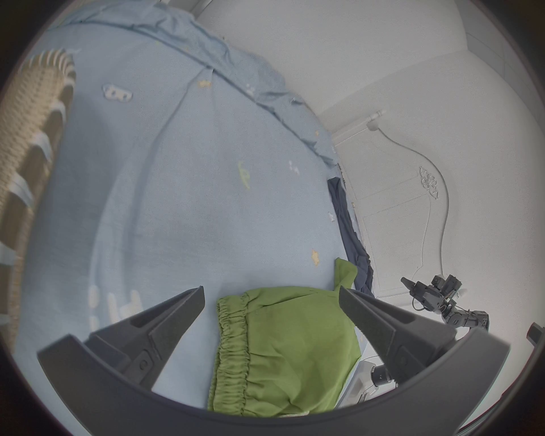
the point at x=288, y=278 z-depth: 23 centimetres.
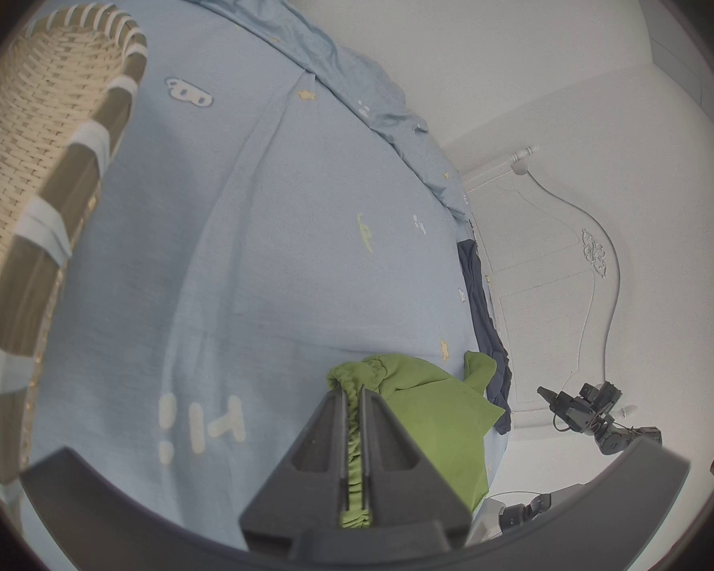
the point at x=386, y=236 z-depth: 28 centimetres.
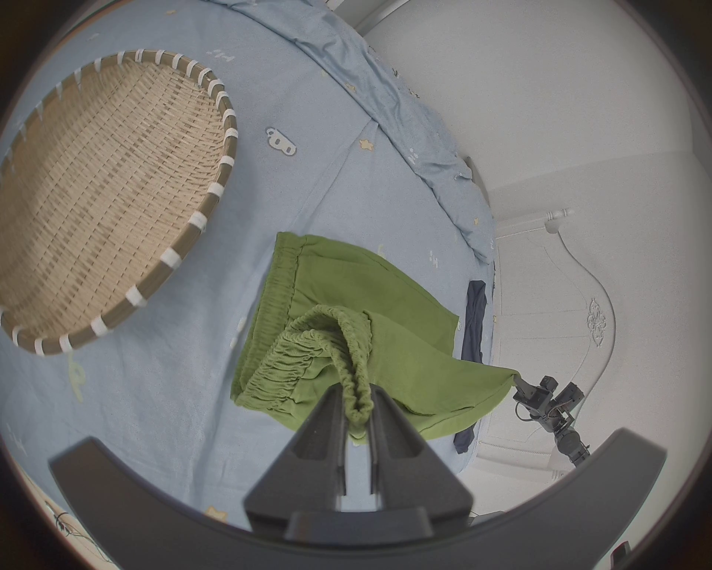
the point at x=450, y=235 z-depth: 57 centimetres.
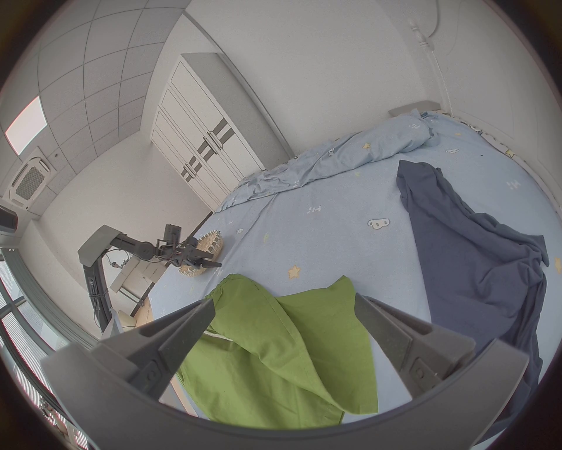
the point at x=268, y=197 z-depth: 86 centimetres.
